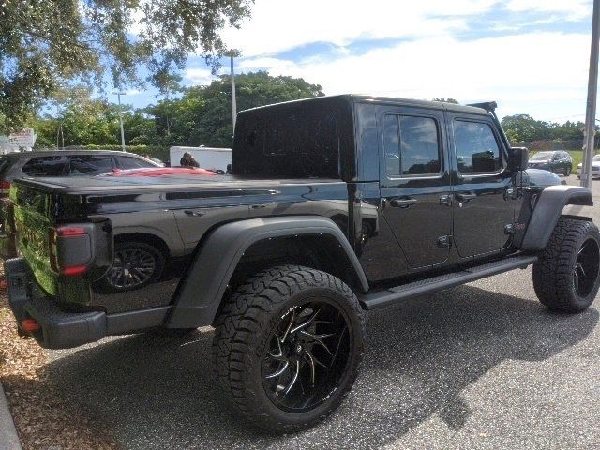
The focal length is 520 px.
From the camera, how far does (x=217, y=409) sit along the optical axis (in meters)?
3.00

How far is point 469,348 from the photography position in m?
3.89

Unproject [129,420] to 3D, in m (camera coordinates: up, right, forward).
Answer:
(-1.09, -0.95, 2.88)

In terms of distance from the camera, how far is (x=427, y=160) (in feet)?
12.1

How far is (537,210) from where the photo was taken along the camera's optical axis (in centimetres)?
456

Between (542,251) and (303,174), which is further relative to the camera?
(542,251)

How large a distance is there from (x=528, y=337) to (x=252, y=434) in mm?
2503

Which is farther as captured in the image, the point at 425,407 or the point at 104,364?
the point at 104,364

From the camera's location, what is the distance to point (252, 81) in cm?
5241

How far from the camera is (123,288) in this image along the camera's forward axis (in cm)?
235

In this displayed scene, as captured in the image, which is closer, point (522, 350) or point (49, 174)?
point (522, 350)

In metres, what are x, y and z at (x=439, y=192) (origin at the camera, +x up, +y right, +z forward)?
(0.23, 0.99, 3.69)

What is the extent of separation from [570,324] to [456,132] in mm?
1960

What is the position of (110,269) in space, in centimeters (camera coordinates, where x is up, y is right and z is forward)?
(-20, -83, 227)

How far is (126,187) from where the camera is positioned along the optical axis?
236 cm

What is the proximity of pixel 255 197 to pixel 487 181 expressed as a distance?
7.46 feet

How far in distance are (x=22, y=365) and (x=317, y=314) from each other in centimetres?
219

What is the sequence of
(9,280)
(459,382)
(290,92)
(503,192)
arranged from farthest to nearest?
(290,92) > (503,192) > (459,382) > (9,280)

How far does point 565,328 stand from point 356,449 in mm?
2605

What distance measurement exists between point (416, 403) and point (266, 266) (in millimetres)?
1192

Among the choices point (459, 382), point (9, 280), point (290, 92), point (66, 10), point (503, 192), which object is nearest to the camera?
point (9, 280)

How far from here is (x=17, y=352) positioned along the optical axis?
379 cm

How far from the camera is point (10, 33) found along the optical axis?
26.3 feet
